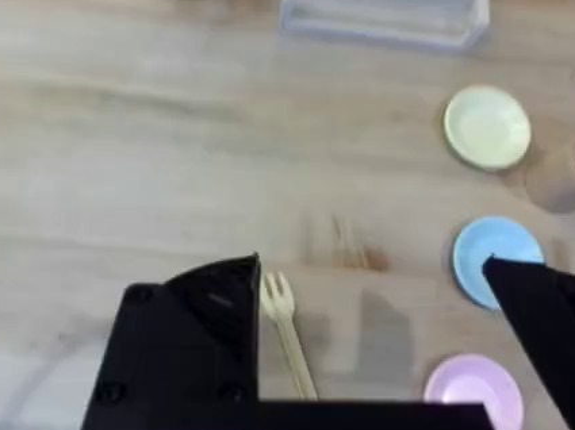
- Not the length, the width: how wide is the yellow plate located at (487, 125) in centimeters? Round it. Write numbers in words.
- Eight centimetres.
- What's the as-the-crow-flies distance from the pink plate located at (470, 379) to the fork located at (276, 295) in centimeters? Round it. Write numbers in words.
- Seventeen centimetres.
